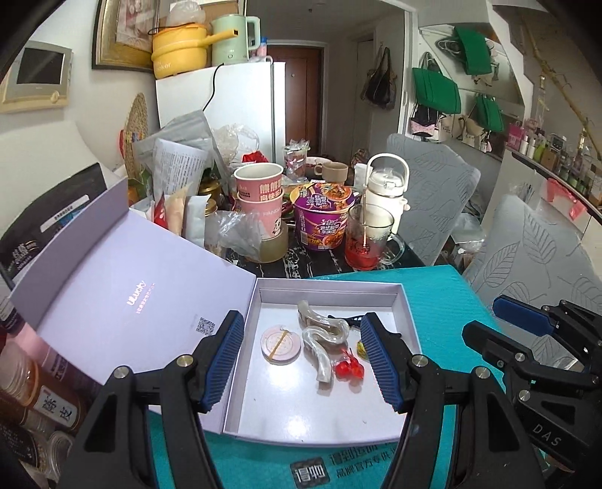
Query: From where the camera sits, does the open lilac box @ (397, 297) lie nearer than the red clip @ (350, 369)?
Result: No.
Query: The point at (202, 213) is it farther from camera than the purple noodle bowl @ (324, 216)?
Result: No.
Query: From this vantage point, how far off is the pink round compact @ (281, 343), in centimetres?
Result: 29.5 cm.
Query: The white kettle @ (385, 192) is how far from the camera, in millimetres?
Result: 435 mm.
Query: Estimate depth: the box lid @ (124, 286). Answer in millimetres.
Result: 202 mm.
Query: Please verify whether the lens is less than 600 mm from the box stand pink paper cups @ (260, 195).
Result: Yes.
